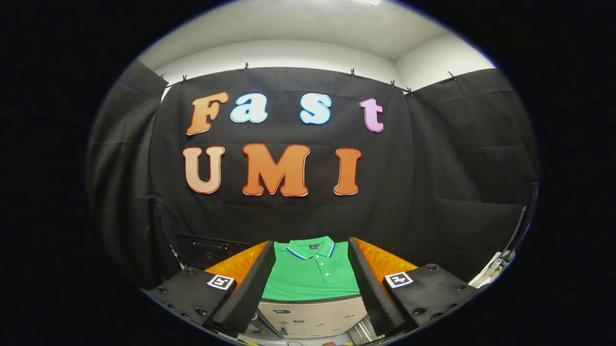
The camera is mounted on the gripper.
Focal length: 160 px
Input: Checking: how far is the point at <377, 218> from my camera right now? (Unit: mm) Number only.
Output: 1013
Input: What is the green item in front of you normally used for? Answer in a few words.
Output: Wearing on the upper body
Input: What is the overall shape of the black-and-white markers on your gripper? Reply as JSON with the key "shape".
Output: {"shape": "square"}
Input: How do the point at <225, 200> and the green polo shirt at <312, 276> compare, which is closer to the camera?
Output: green polo shirt at <312, 276>
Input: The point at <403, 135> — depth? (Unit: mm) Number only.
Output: 1065
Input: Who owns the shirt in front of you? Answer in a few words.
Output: Can't tell from the photo
